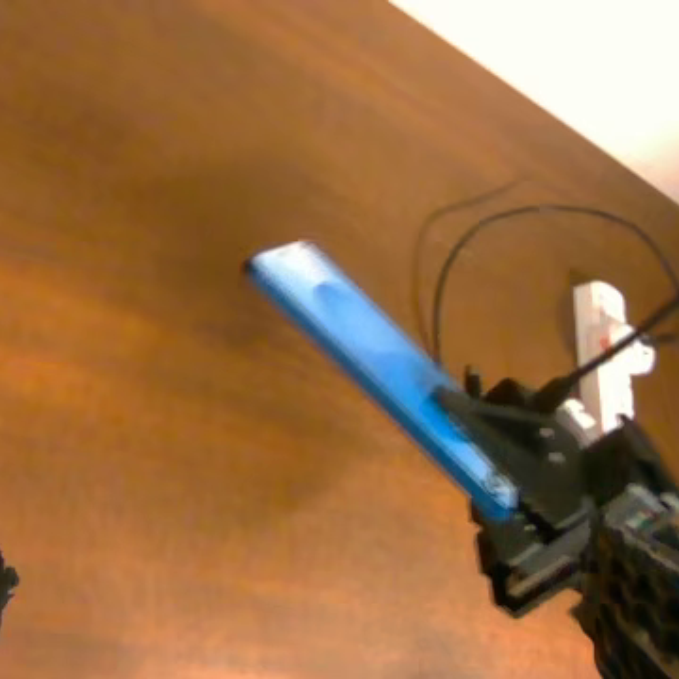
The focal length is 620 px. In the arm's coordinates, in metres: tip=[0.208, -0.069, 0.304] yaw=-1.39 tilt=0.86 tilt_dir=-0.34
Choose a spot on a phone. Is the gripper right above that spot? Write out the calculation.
Phone: at (321, 317)
Going straight down, the gripper lands at: (28, 517)
Gap right in the image: about 0.096 m
Gap up in the image: about 0.093 m
Image right, in the arm's axes = (cos(yaw), sin(yaw)) = (cos(-1.39), sin(-1.39)) = (0.180, -0.984)
Image up, in the arm's axes = (-sin(yaw), cos(yaw)) = (0.984, 0.180)
Move = gap right * image right + gap up * image up = 0.096 * (0.180, -0.984) + 0.093 * (0.984, 0.180) = (0.109, -0.078) m
Goal = tip + move = (0.208, -0.069) + (0.109, -0.078) = (0.317, -0.147) m
Distance to move = sqrt(0.109^2 + (-0.078)^2) = 0.134 m
Lined up (within 0.02 m)? 0.134 >= 0.02, so no
